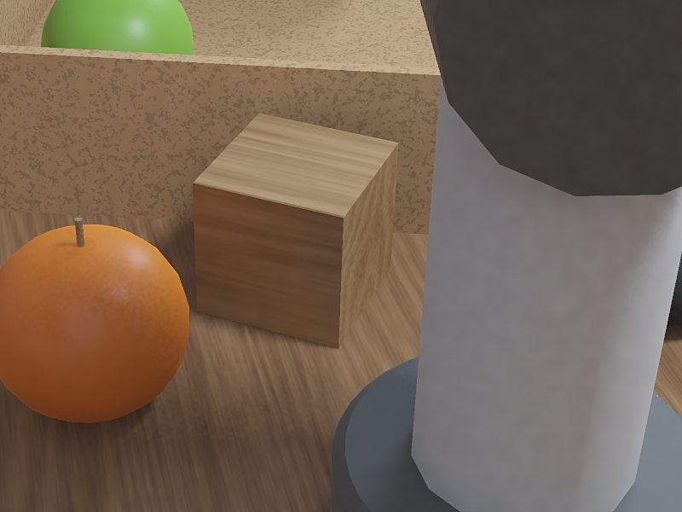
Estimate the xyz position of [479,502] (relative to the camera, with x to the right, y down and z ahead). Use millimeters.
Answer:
(39, 70, 385)

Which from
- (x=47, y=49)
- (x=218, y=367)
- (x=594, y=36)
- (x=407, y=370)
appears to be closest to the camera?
(x=594, y=36)

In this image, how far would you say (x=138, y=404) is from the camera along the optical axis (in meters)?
0.45

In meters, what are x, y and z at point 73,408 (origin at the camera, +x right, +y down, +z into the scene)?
(-0.088, 0.050, 0.444)

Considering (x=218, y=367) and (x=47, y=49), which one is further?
(x=47, y=49)

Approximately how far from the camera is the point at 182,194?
0.57m

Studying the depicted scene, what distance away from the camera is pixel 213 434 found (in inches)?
18.41

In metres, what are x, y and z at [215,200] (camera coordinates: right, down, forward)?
(-0.046, -0.020, 0.494)

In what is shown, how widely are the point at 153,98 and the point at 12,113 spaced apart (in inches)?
2.34

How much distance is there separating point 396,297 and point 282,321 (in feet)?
0.17

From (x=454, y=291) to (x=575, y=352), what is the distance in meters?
0.04

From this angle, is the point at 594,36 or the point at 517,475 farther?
the point at 517,475

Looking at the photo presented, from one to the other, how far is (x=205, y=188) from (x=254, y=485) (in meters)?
0.11

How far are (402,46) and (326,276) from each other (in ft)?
0.86

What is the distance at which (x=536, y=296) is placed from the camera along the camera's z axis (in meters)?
0.34

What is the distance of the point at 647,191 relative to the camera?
0.31 m

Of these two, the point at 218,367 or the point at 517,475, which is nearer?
the point at 517,475

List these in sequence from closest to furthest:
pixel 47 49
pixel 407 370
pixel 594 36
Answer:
pixel 594 36 < pixel 407 370 < pixel 47 49

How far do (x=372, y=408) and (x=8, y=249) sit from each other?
0.666 ft

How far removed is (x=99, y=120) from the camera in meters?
0.56

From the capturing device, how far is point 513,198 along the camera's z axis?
1.078ft

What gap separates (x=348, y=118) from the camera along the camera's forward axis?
548 millimetres

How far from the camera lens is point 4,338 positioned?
1.441 feet
